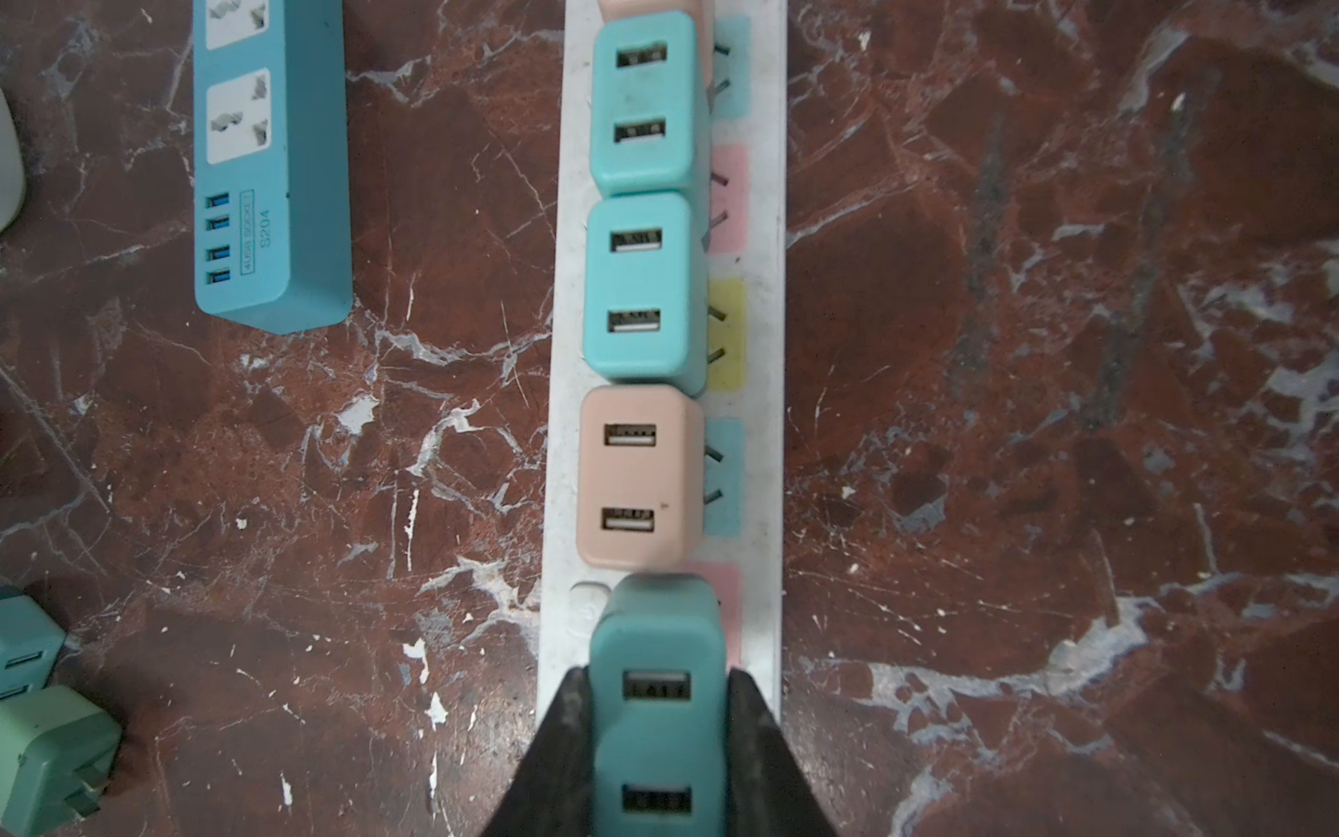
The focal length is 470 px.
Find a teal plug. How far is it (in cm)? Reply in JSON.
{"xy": [657, 643], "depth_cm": 7.9}
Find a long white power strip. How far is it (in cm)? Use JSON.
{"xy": [736, 559], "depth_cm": 14.5}
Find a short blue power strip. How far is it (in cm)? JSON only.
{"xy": [272, 134], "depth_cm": 19.6}
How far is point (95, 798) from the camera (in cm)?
21.7
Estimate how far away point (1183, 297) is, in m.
0.15
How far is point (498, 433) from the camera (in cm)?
19.9
